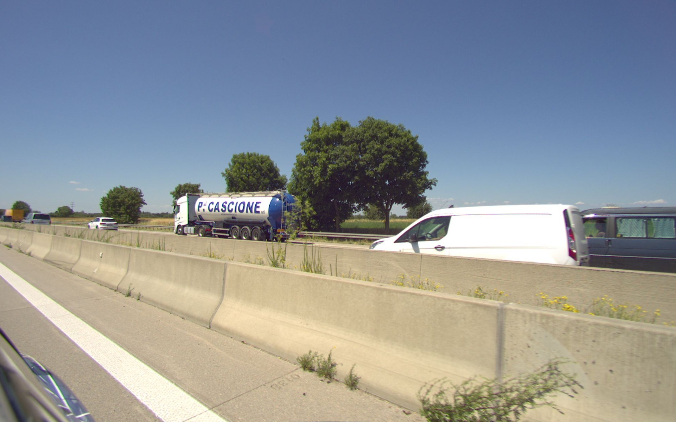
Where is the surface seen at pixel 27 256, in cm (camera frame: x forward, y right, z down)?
(1307, -1137, 168)

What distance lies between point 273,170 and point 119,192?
167 feet

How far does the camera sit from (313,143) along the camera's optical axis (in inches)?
1285

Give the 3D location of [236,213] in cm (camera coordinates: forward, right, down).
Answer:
(2673, -733, 28)

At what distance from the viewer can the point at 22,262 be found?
11.2 m

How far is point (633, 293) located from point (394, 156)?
2517 cm

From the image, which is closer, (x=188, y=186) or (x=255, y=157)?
(x=255, y=157)

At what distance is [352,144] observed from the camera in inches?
1197

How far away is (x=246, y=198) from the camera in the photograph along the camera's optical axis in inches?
1039

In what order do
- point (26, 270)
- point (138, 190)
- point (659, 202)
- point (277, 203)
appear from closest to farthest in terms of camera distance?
1. point (659, 202)
2. point (26, 270)
3. point (277, 203)
4. point (138, 190)

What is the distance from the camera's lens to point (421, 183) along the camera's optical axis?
2852 centimetres

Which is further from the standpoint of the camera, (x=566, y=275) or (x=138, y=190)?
(x=138, y=190)

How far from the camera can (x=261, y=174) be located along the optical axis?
41.3 meters

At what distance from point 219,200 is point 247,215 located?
434 cm

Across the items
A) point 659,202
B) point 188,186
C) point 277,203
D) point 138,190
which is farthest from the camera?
point 138,190

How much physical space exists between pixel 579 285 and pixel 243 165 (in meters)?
39.3

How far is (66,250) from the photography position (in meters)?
10.2

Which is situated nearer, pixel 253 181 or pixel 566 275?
pixel 566 275

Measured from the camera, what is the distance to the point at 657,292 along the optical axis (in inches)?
139

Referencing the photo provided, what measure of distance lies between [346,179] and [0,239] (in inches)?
1000

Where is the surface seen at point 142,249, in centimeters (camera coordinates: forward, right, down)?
(1139, -617, 126)

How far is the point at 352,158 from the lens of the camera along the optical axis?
2882 cm

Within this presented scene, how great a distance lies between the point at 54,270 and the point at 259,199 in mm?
16053
